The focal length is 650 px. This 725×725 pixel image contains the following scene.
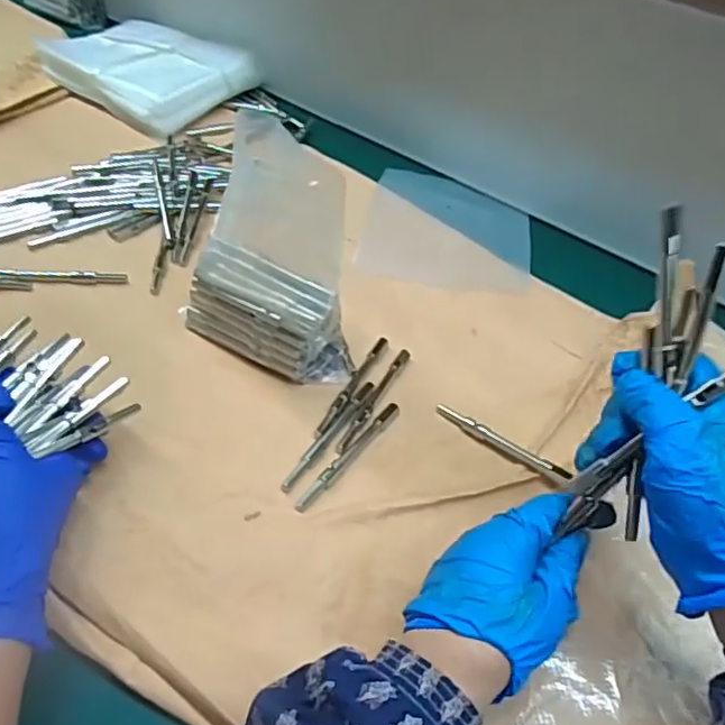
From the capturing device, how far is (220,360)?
1.674ft

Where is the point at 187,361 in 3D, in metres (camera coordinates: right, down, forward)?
(-0.136, 0.000, 0.508)

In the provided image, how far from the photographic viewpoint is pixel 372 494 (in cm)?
43.3

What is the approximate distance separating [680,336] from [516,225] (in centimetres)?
36.2

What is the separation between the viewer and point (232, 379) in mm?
499

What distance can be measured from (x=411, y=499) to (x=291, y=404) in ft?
0.40

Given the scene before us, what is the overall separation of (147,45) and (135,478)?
62.2cm

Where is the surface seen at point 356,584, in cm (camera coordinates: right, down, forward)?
(-0.4, 13.5, 38.7)

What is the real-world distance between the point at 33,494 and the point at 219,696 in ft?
0.48

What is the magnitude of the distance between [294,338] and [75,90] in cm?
53.7

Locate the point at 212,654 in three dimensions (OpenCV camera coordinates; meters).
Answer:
(-0.081, 0.158, 0.343)

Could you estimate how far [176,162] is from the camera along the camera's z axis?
689 mm

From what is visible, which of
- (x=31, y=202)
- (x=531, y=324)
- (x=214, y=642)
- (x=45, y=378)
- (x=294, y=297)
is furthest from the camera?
(x=31, y=202)

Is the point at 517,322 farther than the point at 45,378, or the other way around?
the point at 517,322

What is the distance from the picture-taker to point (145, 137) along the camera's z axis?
2.522 ft

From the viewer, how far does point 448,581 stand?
1.032ft

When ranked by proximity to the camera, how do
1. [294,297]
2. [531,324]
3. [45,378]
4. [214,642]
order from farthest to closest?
[531,324]
[294,297]
[45,378]
[214,642]

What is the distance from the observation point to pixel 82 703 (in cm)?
32.0

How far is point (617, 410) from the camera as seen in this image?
332mm

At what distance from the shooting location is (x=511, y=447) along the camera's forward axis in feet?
1.53

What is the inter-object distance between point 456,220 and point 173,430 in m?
0.36

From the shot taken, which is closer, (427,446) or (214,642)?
(214,642)
